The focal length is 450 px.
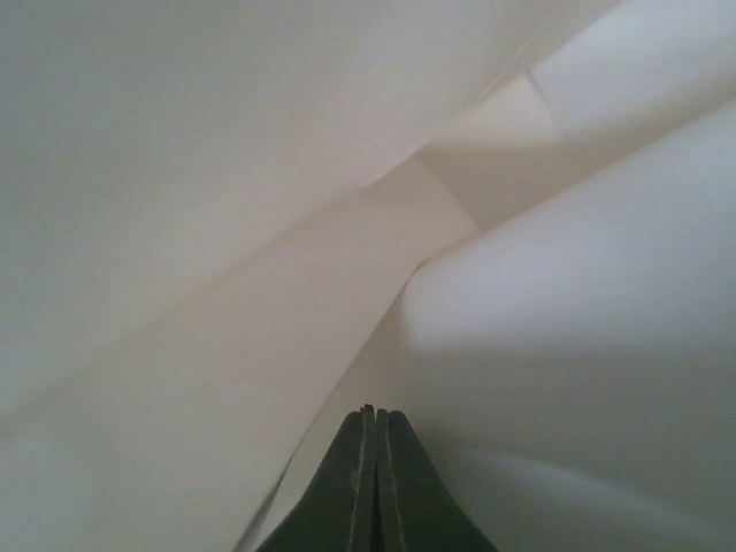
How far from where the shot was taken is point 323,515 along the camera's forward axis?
57mm

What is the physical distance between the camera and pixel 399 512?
58 millimetres

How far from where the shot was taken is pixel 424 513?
0.057 metres

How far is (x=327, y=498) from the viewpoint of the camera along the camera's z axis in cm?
6.1

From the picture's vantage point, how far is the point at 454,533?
2.08 inches

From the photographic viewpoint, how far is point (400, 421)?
86 mm

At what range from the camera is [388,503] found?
0.062m

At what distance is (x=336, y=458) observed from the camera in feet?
0.236
